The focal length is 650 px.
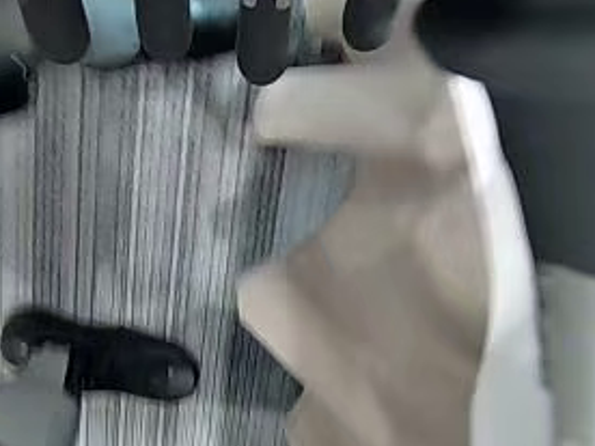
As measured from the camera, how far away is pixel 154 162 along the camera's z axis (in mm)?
650

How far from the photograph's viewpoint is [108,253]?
2.185 feet

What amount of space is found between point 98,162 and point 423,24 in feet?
2.004

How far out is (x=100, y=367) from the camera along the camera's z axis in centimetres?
63.7

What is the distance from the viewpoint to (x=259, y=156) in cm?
66.3

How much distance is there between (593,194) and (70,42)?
0.435ft

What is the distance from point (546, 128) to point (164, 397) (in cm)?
63.8

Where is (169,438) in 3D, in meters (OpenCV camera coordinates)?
(-0.148, 0.249, 0.728)

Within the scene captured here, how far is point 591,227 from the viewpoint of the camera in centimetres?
7.3

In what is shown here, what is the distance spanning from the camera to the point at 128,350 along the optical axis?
2.121ft

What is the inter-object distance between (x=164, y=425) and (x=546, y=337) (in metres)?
0.697

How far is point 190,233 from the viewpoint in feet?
2.215

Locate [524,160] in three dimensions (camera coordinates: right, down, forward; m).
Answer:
(0.024, -0.007, 0.074)

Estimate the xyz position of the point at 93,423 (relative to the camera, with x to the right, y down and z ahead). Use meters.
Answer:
(-0.230, 0.227, 0.706)

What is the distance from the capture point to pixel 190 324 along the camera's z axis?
0.699 meters

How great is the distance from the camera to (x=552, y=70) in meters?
0.064
